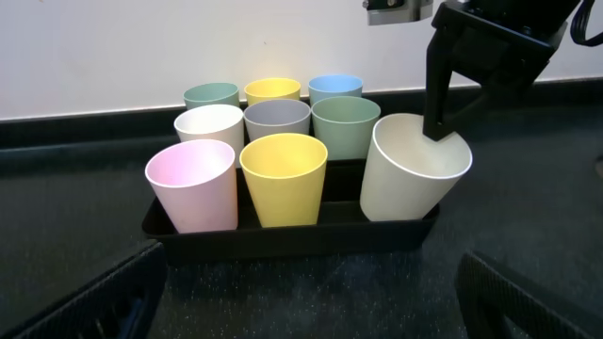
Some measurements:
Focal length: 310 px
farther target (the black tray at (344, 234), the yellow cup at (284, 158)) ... The yellow cup.
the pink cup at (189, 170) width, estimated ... 65 millimetres.
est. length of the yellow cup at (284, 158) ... 87 millimetres.
